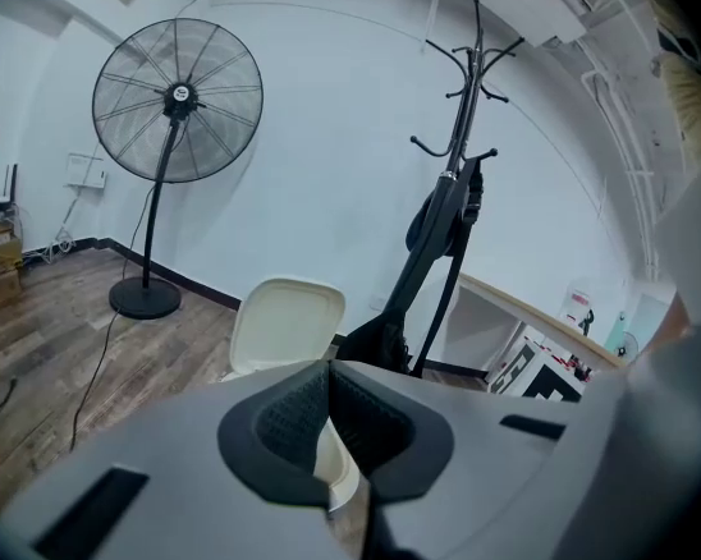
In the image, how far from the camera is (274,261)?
110.9 centimetres

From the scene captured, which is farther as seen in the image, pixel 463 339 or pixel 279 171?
pixel 463 339

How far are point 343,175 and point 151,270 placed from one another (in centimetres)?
150.4

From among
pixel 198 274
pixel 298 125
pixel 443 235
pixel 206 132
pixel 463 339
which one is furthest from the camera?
pixel 463 339

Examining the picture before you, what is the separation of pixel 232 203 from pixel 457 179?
3.728 ft

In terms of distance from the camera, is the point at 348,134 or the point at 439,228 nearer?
the point at 439,228

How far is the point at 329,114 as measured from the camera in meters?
0.901

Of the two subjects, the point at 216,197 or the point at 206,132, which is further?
the point at 216,197

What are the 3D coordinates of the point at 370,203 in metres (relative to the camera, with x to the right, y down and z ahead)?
(0.122, -0.447, 1.093)

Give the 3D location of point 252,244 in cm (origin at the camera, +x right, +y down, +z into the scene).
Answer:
(-58.5, -20.7, 106.0)

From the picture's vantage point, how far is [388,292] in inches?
49.95

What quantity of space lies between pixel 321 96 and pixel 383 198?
737mm

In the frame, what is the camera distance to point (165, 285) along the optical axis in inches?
36.44

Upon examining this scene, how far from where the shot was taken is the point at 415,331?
140.1 cm

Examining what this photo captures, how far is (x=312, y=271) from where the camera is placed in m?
1.161

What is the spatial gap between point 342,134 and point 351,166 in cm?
20.3

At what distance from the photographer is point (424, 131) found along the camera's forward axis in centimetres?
100.0

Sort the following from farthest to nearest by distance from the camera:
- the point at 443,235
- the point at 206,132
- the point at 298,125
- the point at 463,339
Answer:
the point at 463,339
the point at 298,125
the point at 206,132
the point at 443,235

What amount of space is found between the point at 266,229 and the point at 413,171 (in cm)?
96.1

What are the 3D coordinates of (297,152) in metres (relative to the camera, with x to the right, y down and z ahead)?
(-0.292, -0.728, 0.946)

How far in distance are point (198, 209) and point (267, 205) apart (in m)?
0.465

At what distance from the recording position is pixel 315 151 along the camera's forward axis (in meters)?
0.959

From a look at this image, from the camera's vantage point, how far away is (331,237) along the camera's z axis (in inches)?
43.99
